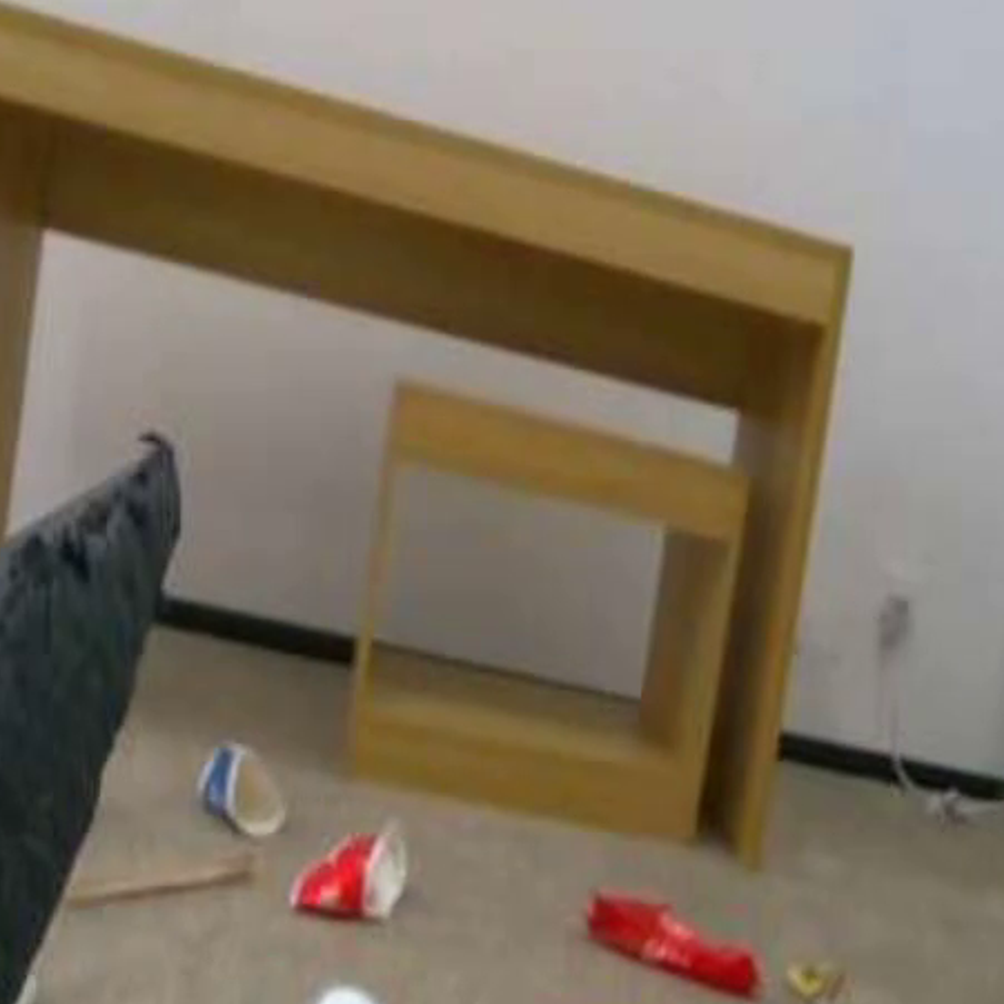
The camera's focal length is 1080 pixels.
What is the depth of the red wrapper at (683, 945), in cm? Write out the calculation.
Real span ~ 21.0 cm
Endpoints: (591, 909), (758, 976)
Span in the image = sqrt((758 - 591)**2 + (976 - 909)**2) = 180 px
Distance = focal length * real span / span in the image = 1080 * 21.0 / 180 = 126.0 cm
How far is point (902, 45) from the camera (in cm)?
231.0
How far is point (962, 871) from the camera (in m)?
1.95
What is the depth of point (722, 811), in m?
1.79
